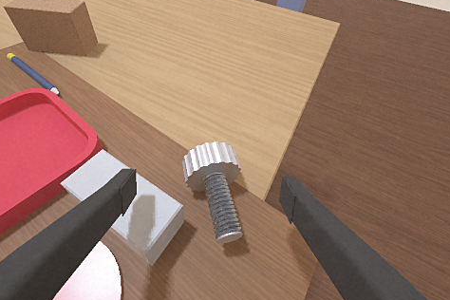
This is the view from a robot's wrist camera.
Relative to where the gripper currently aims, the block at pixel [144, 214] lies 0.044m left and 0.023m down.
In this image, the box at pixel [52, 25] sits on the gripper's left.
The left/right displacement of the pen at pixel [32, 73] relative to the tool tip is 0.228m left.
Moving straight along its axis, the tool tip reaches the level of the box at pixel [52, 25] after 0.194m.
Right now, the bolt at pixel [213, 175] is 0.034m from the gripper tips.
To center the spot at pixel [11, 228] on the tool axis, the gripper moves 0.153m left and 0.047m down.
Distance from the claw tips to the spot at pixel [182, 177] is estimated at 0.073m.
